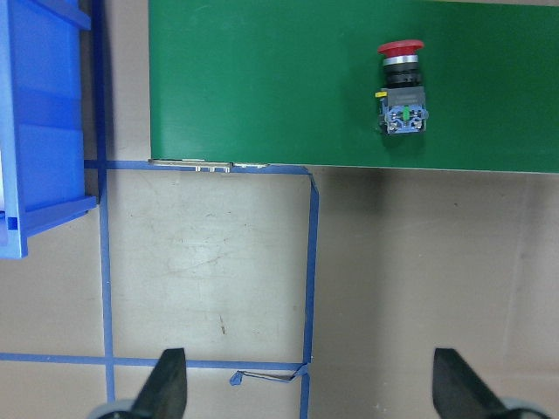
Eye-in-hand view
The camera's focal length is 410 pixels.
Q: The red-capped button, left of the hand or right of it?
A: Right
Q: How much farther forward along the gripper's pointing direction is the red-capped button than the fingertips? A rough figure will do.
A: About 22 centimetres
